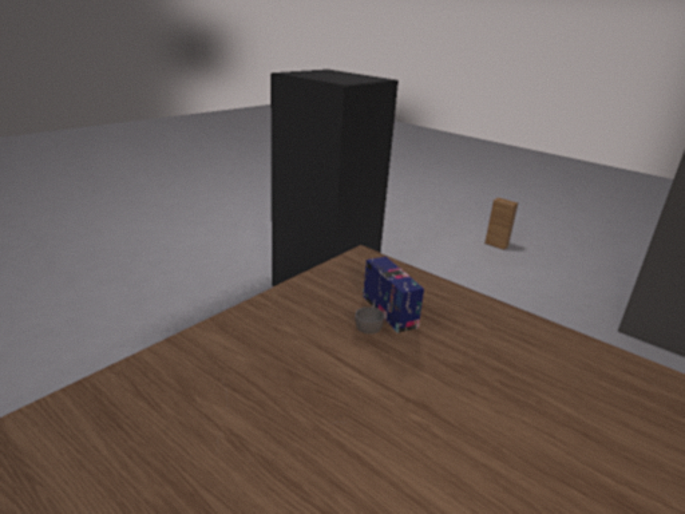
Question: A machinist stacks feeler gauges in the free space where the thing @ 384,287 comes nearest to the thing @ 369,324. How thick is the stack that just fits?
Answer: 1.0 cm

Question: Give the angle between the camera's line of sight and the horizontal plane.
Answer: 26 deg

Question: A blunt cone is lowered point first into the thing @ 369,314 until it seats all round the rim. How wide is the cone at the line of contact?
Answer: 3.9 cm

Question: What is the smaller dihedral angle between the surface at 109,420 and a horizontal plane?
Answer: 0 deg

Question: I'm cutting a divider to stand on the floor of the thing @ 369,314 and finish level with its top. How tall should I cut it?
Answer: 1.6 cm

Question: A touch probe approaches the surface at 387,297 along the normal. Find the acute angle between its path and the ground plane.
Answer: 0 deg

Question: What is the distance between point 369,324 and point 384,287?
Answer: 6.3 cm

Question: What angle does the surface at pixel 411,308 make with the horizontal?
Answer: 90 deg

